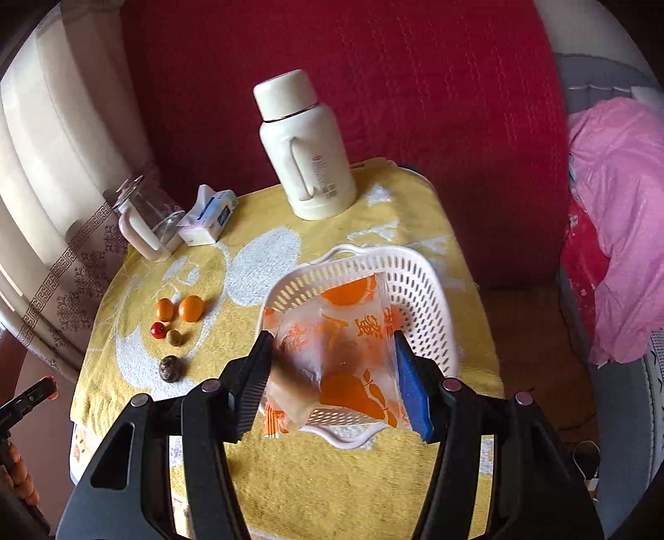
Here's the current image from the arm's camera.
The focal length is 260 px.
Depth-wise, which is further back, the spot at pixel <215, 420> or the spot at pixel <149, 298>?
The spot at pixel <149, 298>
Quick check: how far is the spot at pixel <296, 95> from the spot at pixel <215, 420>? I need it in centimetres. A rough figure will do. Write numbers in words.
Thirty-seven centimetres
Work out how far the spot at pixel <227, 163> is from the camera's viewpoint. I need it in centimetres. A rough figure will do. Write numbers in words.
Ninety-two centimetres
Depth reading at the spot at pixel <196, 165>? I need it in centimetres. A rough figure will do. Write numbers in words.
Ninety-four centimetres
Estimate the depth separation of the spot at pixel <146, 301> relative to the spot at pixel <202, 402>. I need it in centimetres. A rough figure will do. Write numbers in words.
Thirty-six centimetres
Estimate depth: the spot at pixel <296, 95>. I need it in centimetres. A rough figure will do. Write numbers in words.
Twenty-nine centimetres
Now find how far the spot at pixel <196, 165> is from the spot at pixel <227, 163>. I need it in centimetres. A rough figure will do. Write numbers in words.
Seventeen centimetres
